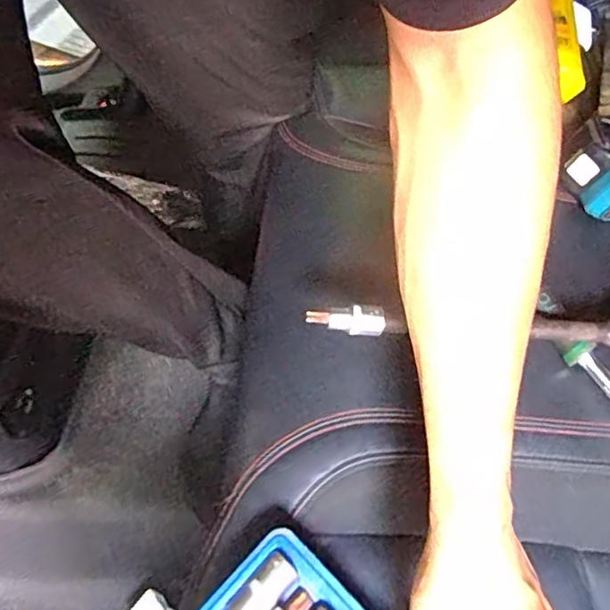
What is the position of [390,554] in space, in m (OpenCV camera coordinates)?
(0.062, 0.163, 0.422)

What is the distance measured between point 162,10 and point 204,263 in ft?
0.727

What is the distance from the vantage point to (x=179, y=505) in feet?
2.268

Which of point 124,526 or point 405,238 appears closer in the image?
point 405,238

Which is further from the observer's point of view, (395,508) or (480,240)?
(395,508)

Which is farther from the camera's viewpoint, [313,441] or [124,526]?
[124,526]

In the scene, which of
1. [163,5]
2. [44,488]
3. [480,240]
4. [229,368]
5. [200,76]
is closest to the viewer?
[480,240]

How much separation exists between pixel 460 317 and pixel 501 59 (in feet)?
0.394

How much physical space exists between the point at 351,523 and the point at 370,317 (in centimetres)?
13.9

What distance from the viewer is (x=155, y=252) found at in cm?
52.1

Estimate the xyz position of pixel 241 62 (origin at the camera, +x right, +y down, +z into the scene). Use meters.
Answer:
(-0.057, -0.224, 0.532)

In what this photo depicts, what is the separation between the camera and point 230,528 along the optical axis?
0.434m

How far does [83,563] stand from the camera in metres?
0.720

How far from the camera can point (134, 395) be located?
2.480 ft

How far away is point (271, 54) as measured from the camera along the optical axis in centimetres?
53.0

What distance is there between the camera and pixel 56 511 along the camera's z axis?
0.708 metres

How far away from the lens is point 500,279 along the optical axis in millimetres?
268

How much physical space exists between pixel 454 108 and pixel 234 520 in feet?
1.036

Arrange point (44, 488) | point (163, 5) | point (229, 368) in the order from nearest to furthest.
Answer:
point (163, 5) < point (229, 368) < point (44, 488)

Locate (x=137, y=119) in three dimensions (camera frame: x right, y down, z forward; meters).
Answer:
(-0.303, -0.353, 1.129)

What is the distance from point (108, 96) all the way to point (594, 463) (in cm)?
101.6

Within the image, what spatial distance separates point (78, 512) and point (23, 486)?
60 mm

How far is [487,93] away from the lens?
229 mm
